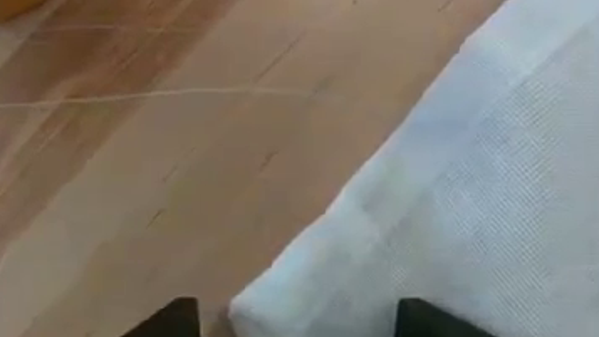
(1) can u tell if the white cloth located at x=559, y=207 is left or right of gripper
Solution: right
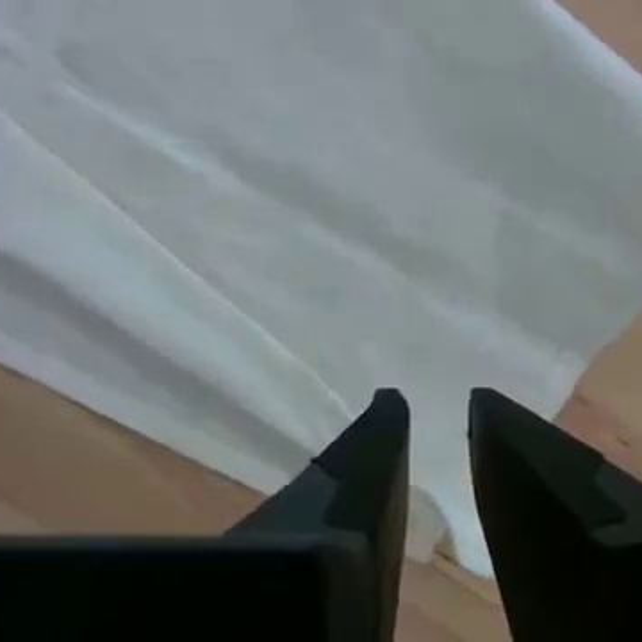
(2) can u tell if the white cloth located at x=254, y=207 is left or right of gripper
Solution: left
